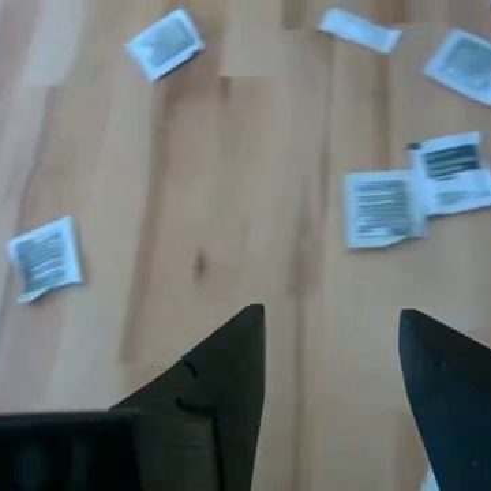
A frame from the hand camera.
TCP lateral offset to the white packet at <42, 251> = left: 19 centimetres
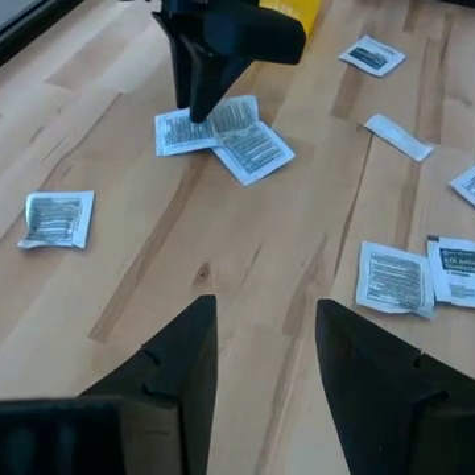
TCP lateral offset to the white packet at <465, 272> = right: 15 centimetres
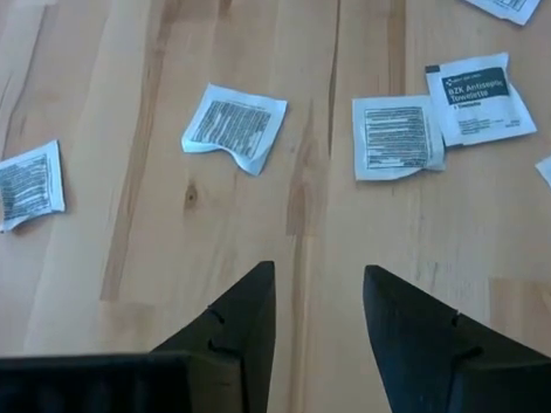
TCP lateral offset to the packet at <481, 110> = right: 10 centimetres
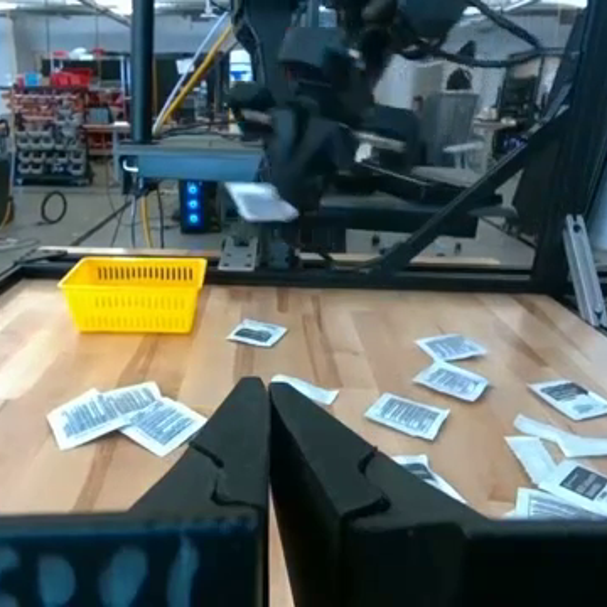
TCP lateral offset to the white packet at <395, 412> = right: 13 centimetres
